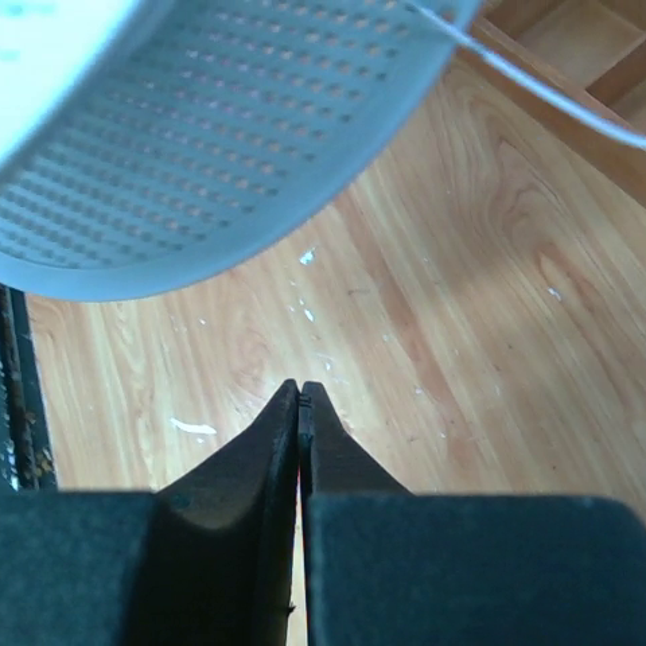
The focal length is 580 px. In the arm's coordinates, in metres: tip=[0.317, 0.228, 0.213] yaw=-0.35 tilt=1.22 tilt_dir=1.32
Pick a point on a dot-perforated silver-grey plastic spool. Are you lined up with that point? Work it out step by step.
Dot-perforated silver-grey plastic spool: at (242, 104)
Going straight down, the gripper lands at: (303, 395)
Error right in the picture ≈ 0.003 m
Error up in the picture ≈ 0.049 m
Picture right, in the arm's axes = (cos(yaw), sin(yaw)) = (cos(-0.35), sin(-0.35)) = (0.939, -0.343)
Picture up, in the arm's axes = (-sin(yaw), cos(yaw)) = (0.343, 0.939)
Move = error right · picture right + error up · picture up = 0.003 · (0.939, -0.343) + 0.049 · (0.343, 0.939) = (0.020, 0.045) m
Goal = tip + move = (0.317, 0.228) + (0.020, 0.045) = (0.337, 0.273) m
Distance to move = √(0.020² + 0.045²) = 0.049 m
Lined up (within 0.02 m)? 0.049 ≥ 0.02, so no
